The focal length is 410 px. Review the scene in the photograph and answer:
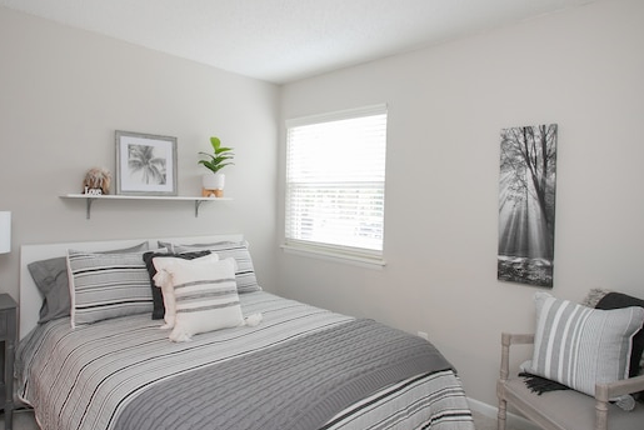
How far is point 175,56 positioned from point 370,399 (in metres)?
2.93

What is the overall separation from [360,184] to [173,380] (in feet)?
7.15

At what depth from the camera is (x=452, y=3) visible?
2.30m

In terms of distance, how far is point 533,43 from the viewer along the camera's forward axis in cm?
248

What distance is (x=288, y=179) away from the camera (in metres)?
4.08

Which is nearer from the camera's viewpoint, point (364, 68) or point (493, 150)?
point (493, 150)

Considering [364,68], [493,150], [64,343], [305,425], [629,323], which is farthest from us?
[364,68]

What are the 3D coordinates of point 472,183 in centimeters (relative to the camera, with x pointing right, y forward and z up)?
(101, 275, 22)

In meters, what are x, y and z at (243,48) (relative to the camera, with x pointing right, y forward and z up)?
(-0.60, 3.08, 1.27)

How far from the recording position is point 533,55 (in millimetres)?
2485

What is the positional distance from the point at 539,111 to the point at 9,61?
3303mm

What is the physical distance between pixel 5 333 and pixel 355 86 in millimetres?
2916

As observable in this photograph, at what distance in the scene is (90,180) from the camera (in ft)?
9.36

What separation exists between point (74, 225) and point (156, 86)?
3.98 ft

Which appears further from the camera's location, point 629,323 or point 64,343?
point 64,343

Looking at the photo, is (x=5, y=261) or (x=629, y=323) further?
(x=5, y=261)

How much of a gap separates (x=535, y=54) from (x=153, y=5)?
7.66 ft

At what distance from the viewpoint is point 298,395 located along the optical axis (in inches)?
63.7

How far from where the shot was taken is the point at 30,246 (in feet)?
8.78

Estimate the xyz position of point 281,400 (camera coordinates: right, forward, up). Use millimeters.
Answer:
(-152, 1574, -704)

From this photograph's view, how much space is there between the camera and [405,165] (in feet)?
10.3

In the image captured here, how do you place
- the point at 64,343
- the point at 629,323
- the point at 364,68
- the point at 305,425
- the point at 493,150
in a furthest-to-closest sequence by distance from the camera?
the point at 364,68
the point at 493,150
the point at 64,343
the point at 629,323
the point at 305,425

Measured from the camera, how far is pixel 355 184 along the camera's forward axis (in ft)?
11.4
